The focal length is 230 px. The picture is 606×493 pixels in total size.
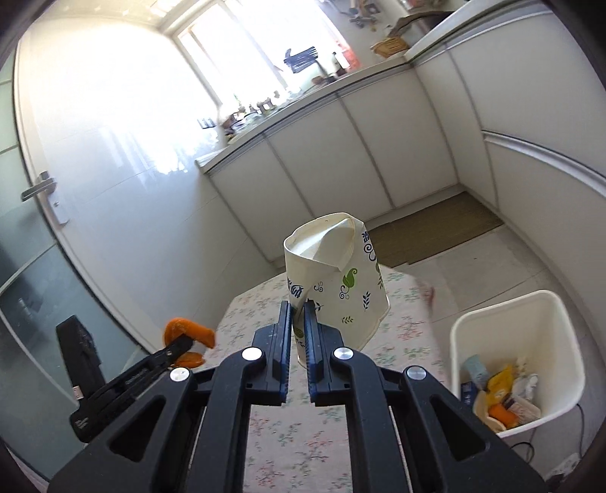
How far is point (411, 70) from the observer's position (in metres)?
0.732

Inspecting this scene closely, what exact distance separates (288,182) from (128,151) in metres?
0.791

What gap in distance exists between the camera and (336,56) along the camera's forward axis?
1.125m

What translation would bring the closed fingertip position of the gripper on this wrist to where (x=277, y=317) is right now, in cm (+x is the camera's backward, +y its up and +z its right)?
(-47.3, -14.1, -5.8)

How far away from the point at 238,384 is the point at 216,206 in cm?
122.3

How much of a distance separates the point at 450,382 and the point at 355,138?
1014 millimetres

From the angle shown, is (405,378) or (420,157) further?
(420,157)

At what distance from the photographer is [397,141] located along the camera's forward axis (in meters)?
0.939

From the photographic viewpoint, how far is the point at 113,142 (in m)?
0.656

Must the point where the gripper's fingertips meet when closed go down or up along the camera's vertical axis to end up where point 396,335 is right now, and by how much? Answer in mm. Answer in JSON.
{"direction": "down", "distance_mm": 114}

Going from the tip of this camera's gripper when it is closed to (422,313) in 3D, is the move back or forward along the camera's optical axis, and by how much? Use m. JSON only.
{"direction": "forward", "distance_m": 0.254}

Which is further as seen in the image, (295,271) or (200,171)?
(200,171)

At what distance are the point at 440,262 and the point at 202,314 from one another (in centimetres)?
96.0

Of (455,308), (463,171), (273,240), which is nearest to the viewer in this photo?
(455,308)

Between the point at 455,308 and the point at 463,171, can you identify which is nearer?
the point at 455,308

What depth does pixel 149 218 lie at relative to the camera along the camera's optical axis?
77.2 centimetres

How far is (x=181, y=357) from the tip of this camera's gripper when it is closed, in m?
0.185

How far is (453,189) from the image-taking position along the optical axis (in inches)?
39.64

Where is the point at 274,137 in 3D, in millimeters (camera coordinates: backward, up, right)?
(-1029, 545, -118)

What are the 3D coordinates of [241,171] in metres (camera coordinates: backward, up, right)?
(-1.147, 0.411, -0.297)

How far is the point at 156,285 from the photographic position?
720 mm

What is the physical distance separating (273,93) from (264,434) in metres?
1.852

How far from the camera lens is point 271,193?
1.189 meters

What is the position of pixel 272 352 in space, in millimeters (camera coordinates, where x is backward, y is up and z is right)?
(-85, -40, -10)

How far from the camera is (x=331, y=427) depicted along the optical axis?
0.288 metres

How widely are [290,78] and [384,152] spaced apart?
790 mm

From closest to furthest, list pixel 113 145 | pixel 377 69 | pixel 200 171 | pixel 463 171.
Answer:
1. pixel 113 145
2. pixel 377 69
3. pixel 463 171
4. pixel 200 171
